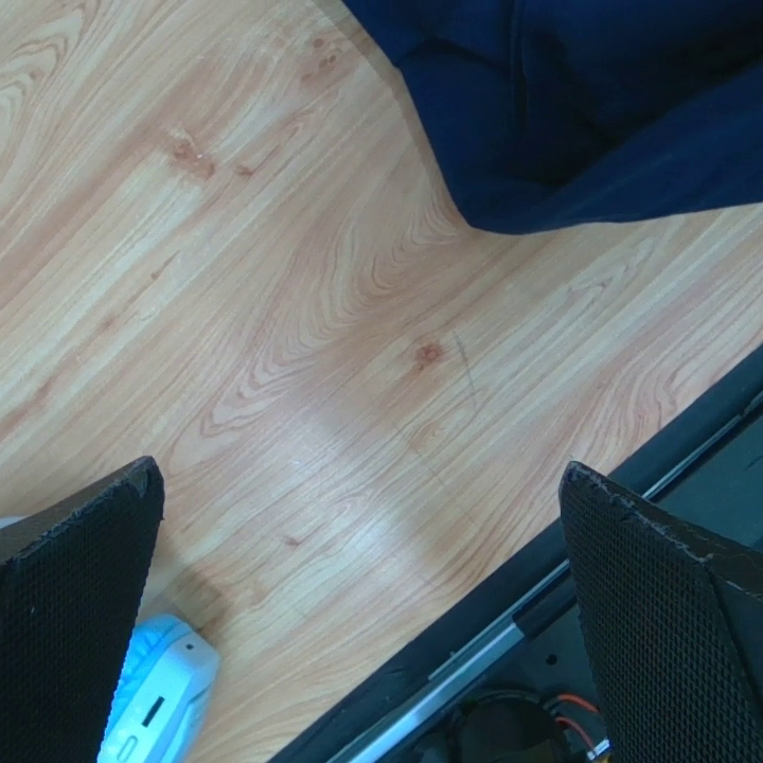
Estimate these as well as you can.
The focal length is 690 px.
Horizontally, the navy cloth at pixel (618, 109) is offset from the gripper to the right.
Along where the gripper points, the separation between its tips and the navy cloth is 26.0 cm.
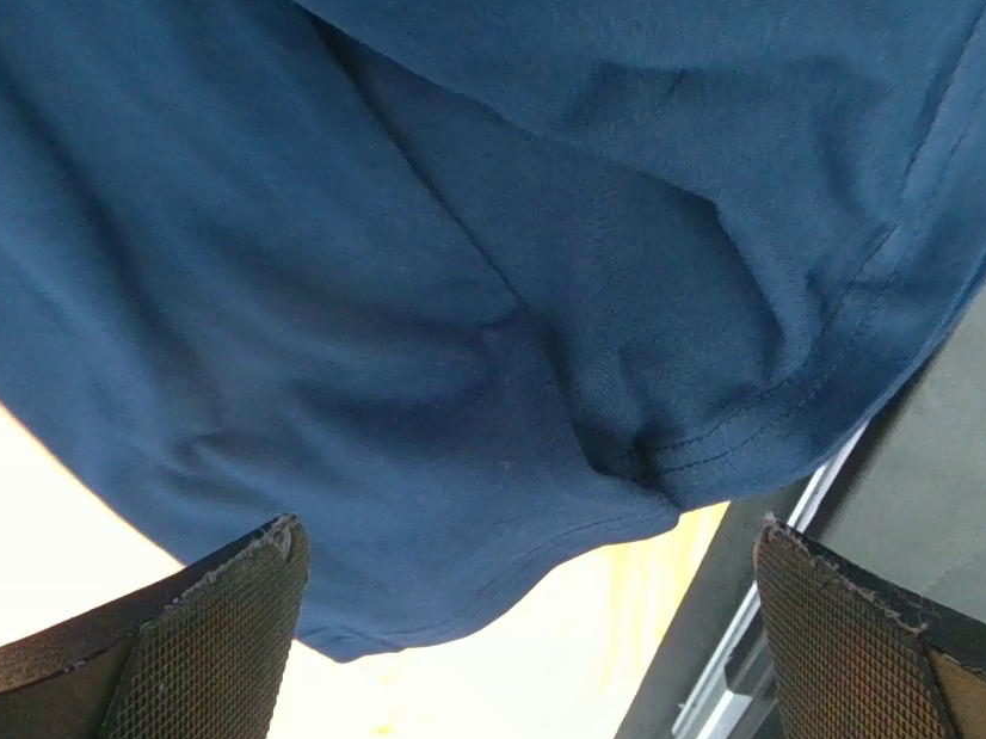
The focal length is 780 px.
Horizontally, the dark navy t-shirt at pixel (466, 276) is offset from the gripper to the left.
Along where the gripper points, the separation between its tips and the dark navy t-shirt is 5.4 cm.
